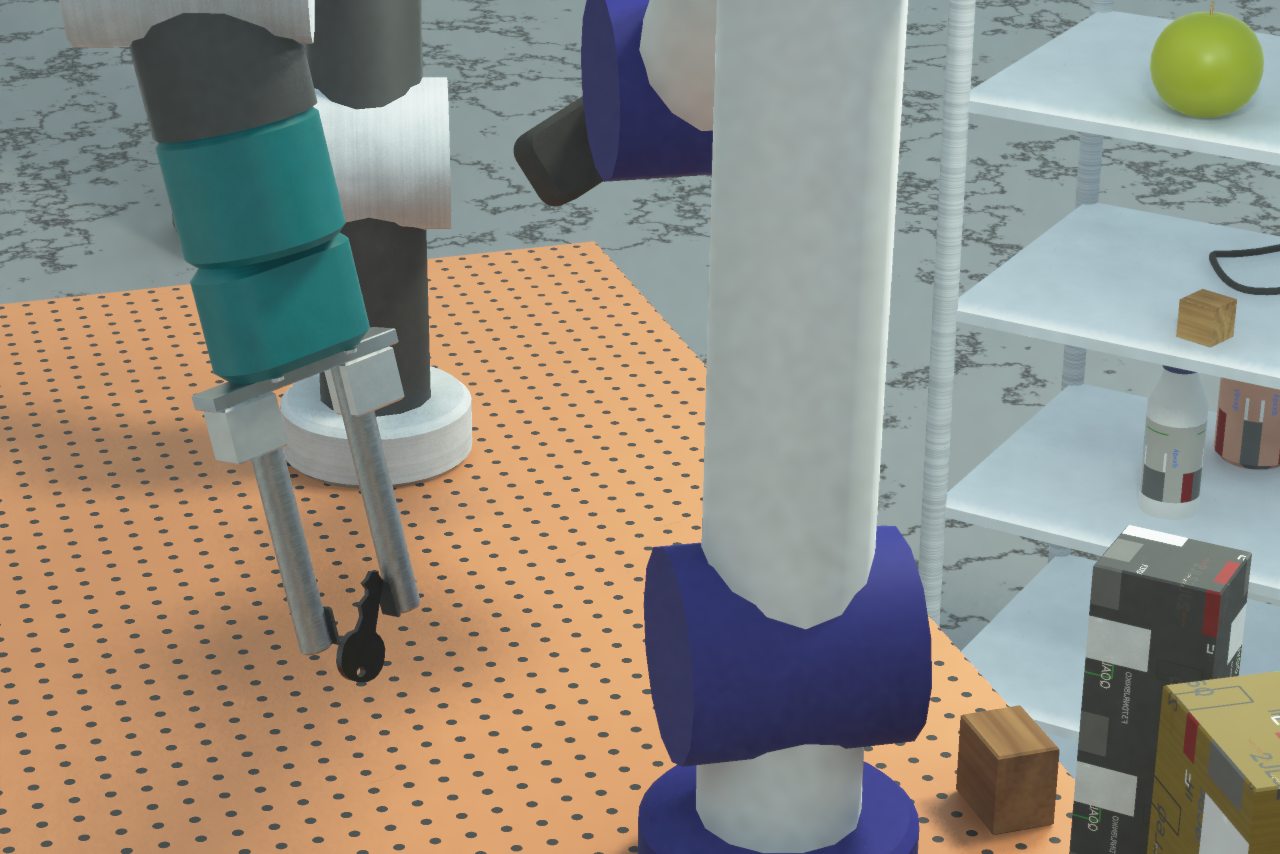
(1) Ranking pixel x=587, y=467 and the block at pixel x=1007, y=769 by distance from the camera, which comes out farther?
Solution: pixel x=587, y=467
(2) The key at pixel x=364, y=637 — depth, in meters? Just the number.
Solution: 1.06
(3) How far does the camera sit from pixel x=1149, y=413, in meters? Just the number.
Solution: 2.21
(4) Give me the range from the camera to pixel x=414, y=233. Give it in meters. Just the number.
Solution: 1.46
